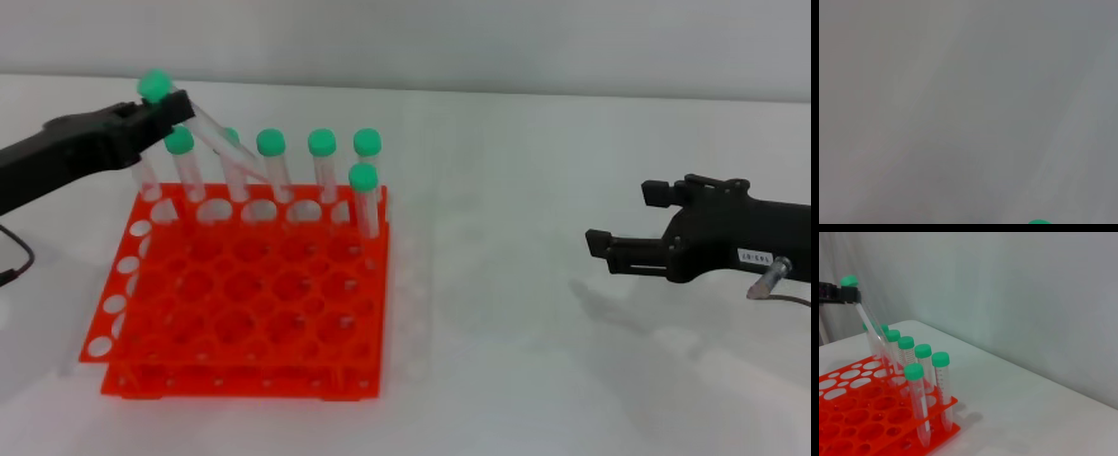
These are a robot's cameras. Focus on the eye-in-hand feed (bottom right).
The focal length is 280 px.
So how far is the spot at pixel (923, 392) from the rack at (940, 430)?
Roughly 86 mm in a straight line.
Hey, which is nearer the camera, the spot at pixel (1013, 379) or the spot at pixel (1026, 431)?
The nearer one is the spot at pixel (1026, 431).
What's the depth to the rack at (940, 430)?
Somewhere near 384 mm.
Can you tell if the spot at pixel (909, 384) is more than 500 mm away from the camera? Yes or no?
no
